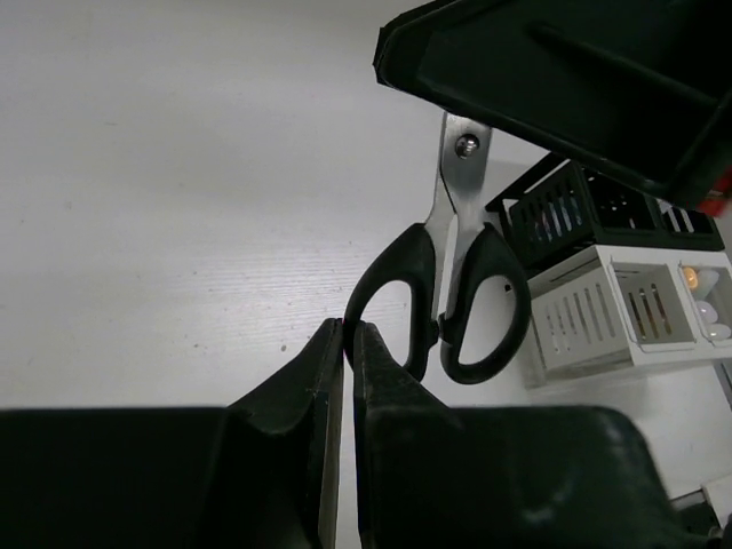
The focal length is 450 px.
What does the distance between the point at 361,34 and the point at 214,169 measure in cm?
28.5

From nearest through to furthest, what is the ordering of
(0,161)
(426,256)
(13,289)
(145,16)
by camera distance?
(426,256)
(13,289)
(0,161)
(145,16)

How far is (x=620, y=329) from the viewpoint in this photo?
0.36 metres

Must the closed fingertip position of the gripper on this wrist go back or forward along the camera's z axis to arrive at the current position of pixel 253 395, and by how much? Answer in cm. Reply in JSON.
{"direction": "back", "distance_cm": 6.3}

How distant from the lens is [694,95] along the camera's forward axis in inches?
4.21

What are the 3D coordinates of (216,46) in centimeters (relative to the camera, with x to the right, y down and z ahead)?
(-16.2, -24.9, 47.1)

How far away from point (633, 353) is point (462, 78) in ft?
1.08

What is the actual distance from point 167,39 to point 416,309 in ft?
1.49

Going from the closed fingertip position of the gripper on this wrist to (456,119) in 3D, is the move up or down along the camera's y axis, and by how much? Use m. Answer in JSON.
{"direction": "up", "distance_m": 0.063}

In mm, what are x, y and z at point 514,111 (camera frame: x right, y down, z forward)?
(37, -43, 113)

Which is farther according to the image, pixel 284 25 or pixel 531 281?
pixel 284 25

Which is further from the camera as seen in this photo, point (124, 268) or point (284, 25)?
point (284, 25)

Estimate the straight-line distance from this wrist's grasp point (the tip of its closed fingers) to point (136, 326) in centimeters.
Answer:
26.5

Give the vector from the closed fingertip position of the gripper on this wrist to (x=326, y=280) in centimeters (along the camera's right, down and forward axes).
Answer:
(-3.4, -1.7, 27.3)

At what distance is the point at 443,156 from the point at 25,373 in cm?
33.2

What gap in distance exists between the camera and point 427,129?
544 millimetres

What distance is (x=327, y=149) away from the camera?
0.48m

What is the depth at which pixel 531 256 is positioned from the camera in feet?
1.58

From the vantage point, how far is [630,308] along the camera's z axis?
44.7 cm

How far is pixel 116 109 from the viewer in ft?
1.32

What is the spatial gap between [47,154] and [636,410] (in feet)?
2.12

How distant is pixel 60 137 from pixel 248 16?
0.826 ft

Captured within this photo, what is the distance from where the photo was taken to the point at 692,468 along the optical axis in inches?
20.18

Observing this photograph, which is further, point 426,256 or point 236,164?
point 236,164

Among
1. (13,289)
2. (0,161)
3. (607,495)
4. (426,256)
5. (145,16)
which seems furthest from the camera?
(145,16)

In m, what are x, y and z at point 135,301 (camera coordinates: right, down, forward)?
(-0.186, 0.016, 0.353)

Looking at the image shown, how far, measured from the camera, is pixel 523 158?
0.59m
